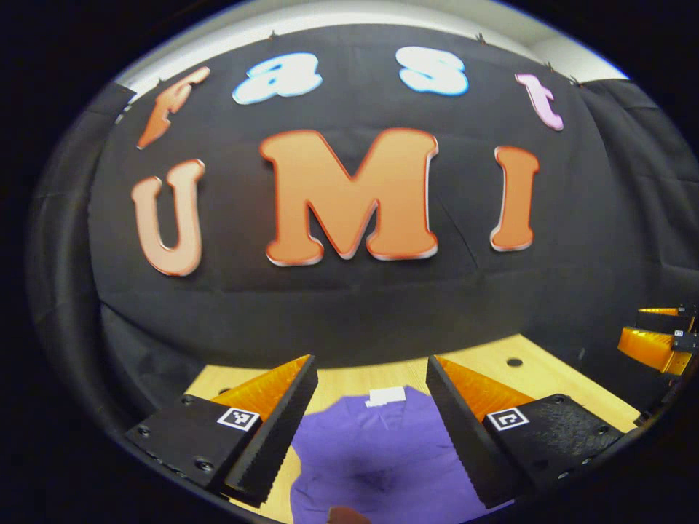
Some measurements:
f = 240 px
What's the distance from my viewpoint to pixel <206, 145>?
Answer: Approx. 425 mm
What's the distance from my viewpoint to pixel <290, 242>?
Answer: Approx. 490 mm
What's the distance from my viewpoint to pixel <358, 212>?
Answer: Approx. 470 mm
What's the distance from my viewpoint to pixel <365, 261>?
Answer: Approx. 518 mm
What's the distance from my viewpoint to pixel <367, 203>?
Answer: Approx. 465 mm
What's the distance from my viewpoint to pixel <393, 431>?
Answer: Approx. 386 mm
